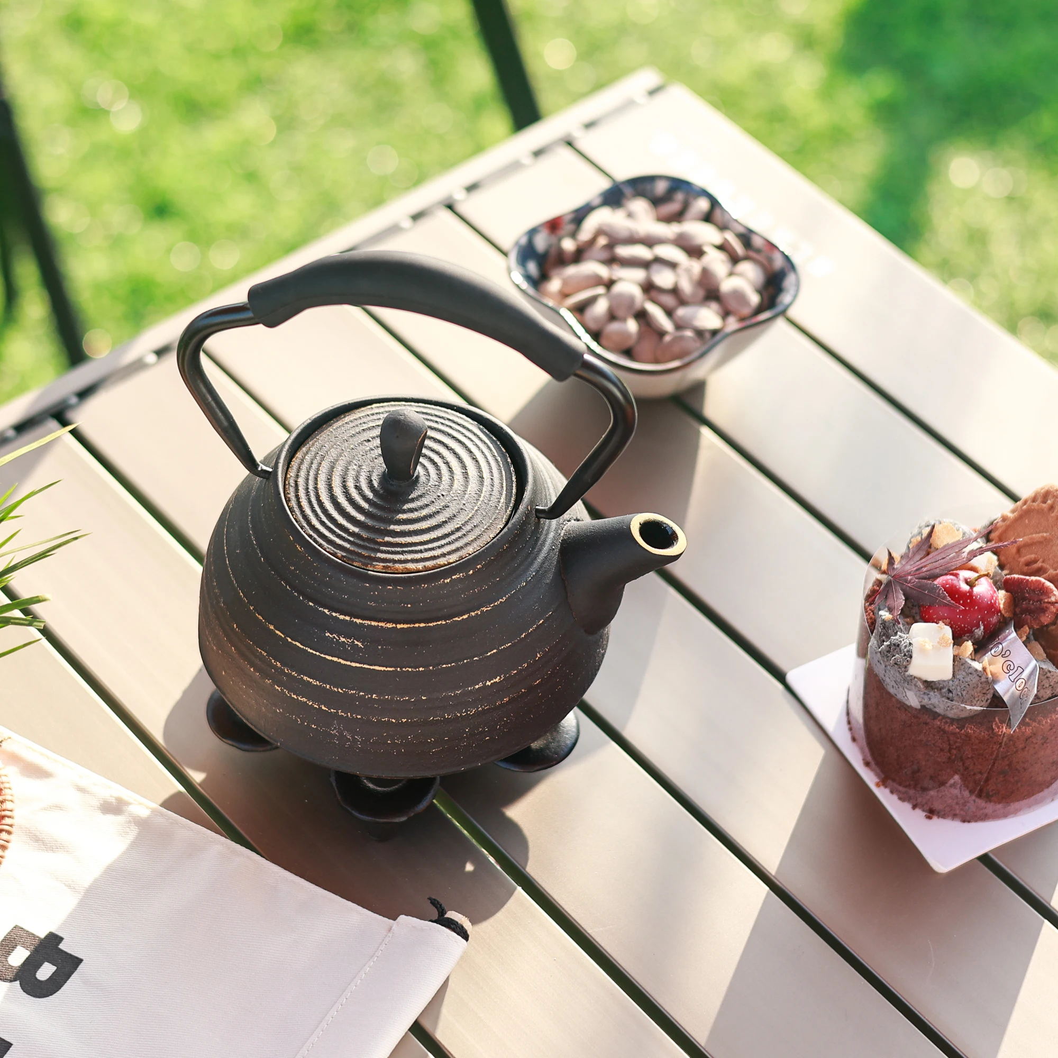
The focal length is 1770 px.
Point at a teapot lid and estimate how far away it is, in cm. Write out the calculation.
Pixel: (401, 488)
Opposite edges: (284, 488), (515, 485)
Size in pixels = √((515 - 284)² + (488 - 485)²) = 231 px
True size ≈ 8.2 cm
Depth = focal length × true size / size in pixels = 1770 × 8.2 / 231 = 62.8 cm
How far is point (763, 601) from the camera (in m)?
0.783
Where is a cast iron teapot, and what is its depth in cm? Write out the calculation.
Pixel: (410, 556)
Opposite edges: (406, 814), (415, 256)
Size in pixels = √((415 - 406)² + (814 - 256)²) = 558 px
True size ≈ 19.9 cm
Depth = focal length × true size / size in pixels = 1770 × 19.9 / 558 = 63.1 cm
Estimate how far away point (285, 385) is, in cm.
85.4
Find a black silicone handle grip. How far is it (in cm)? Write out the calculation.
Pixel: (419, 297)
Opposite edges: (251, 288), (584, 348)
Size in pixels = √((584 - 251)² + (348 - 288)²) = 338 px
True size ≈ 11.3 cm
Depth = focal length × true size / size in pixels = 1770 × 11.3 / 338 = 59.2 cm
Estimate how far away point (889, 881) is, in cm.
70.3
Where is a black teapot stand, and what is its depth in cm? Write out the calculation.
Pixel: (383, 789)
Opposite edges: (211, 729), (561, 760)
Size in pixels = √((561 - 211)² + (760 - 729)²) = 351 px
True size ≈ 13.9 cm
Depth = focal length × true size / size in pixels = 1770 × 13.9 / 351 = 70.1 cm
